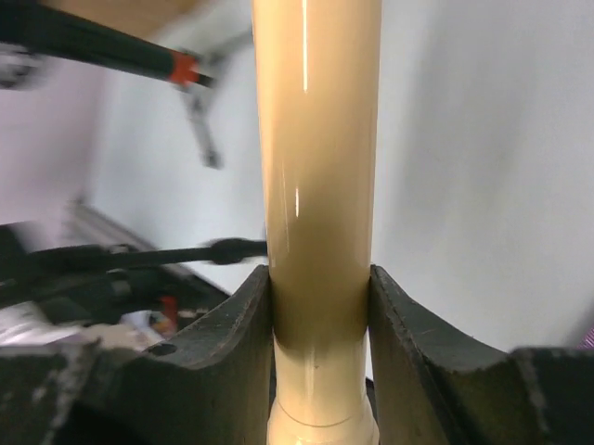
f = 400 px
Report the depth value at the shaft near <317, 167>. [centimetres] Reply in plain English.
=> The camera sees the shaft near <317, 167> at a depth of 10.3 cm.
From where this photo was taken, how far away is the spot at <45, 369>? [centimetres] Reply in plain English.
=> Measured from the camera, the spot at <45, 369> is 3.4 cm away.
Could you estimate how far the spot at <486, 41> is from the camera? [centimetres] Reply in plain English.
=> Relative to the camera, the spot at <486, 41> sits at a depth of 36.2 cm.
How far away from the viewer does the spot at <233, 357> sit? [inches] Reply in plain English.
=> In camera coordinates, the spot at <233, 357> has a depth of 2.6 in.
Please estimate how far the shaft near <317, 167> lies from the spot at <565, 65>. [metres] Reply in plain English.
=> The 3D distance between the shaft near <317, 167> and the spot at <565, 65> comes to 0.337 m.
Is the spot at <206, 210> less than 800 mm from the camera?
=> yes
